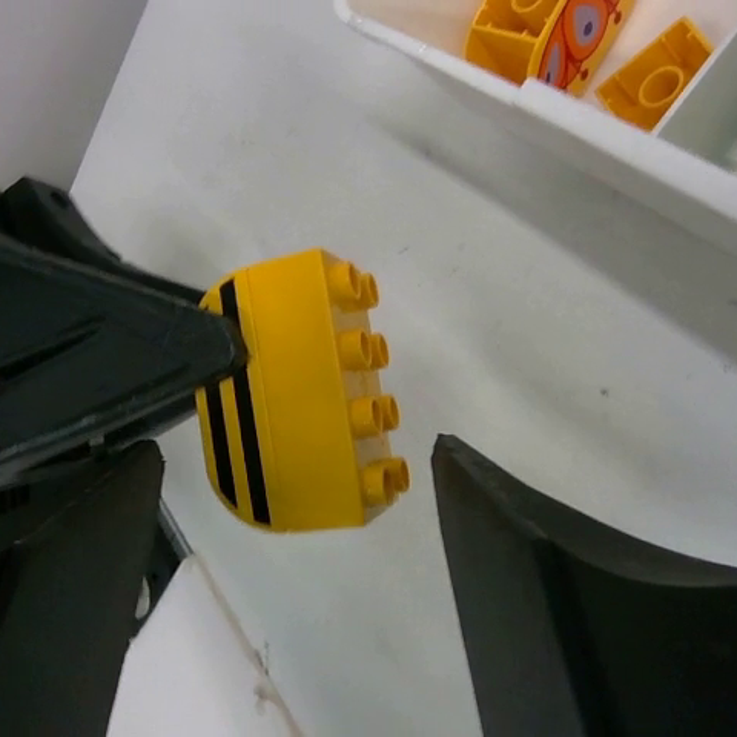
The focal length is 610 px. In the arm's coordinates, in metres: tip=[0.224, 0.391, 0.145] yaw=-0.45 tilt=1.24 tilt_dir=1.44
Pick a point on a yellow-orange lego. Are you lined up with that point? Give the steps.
Yellow-orange lego: pixel (300, 423)
Spot straight below the gripper: (296, 451)
Offset right in the image ≈ 0.009 m
Offset up in the image ≈ 0.004 m
Image right, in the arm's axes = (cos(yaw), sin(yaw)) = (cos(-0.45), sin(-0.45)) = (0.900, -0.435)
Image up, in the arm's axes = (-sin(yaw), cos(yaw)) = (0.435, 0.900)
Move = offset right × image right + offset up × image up = 0.009 × (0.900, -0.435) + 0.004 × (0.435, 0.900) = (0.010, 0.000) m
Target = tip + move = (0.224, 0.391) + (0.010, 0.000) = (0.234, 0.391) m
Distance to move = √(0.010² + 0.000²) = 0.010 m
Lined up (within 0.02 m)? 0.010 < 0.02, so yes
